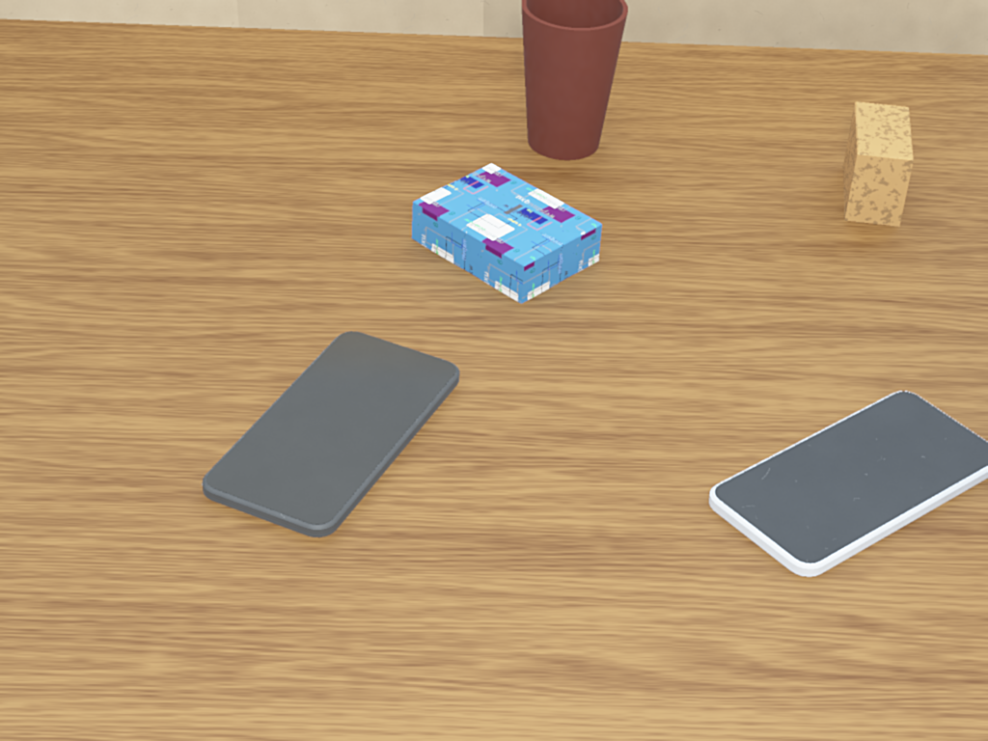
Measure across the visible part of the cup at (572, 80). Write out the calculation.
Actual size ≈ 5.5 cm
Edge pixels: (525, 80), (613, 80)
Apparent size = 613 - 525 = 88 px
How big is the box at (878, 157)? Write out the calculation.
Actual size ≈ 7.8 cm
Edge pixels: (871, 223), (884, 105)
Apparent size = √((884 - 871)² + (223 - 105)²) = 119 px
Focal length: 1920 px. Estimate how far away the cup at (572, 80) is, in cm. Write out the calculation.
Distance = focal length × actual size / apparent size = 1920 × 5.5 / 88 = 120.0 cm
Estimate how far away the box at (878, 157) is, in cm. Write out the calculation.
Distance = focal length × actual size / apparent size = 1920 × 7.8 / 119 = 125.8 cm
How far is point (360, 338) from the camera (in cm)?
105.4
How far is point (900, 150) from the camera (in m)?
1.169
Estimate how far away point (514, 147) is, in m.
1.244
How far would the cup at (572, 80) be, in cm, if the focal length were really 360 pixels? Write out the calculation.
Distance = focal length × actual size / apparent size = 360 × 5.5 / 88 = 22.5 cm
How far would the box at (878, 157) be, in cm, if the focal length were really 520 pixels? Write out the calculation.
Distance = focal length × actual size / apparent size = 520 × 7.8 / 119 = 34.1 cm
